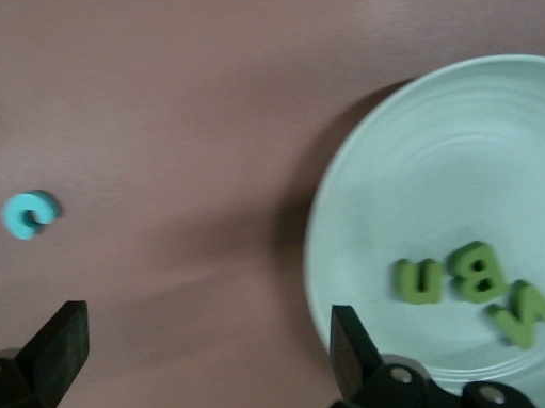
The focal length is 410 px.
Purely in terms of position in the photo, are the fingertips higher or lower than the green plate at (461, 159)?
lower
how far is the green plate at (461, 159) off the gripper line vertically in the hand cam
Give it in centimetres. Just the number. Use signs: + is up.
6.2
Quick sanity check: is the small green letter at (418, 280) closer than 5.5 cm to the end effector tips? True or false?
false
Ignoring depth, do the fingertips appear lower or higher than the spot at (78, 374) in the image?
higher
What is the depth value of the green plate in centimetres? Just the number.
22.3
